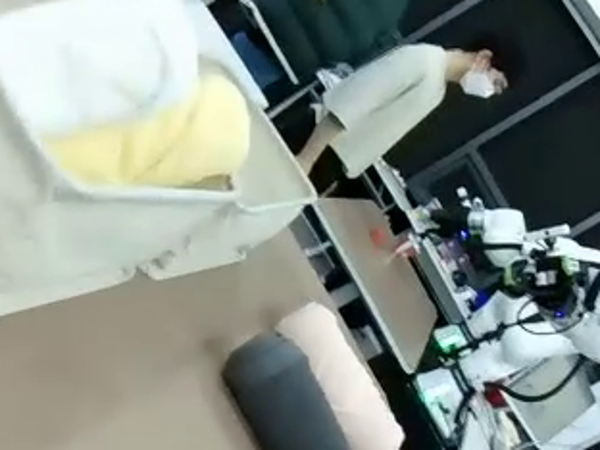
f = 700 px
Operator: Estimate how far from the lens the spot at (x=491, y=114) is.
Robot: Approximately 409.1cm.
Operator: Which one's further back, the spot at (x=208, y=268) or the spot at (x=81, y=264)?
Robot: The spot at (x=208, y=268), I'd say.
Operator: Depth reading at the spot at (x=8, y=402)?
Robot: The camera is 39.0cm from the spot at (x=8, y=402).
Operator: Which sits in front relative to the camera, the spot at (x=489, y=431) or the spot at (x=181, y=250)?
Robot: Going with the spot at (x=181, y=250).
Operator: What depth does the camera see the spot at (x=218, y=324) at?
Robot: Maybe 72.2cm.
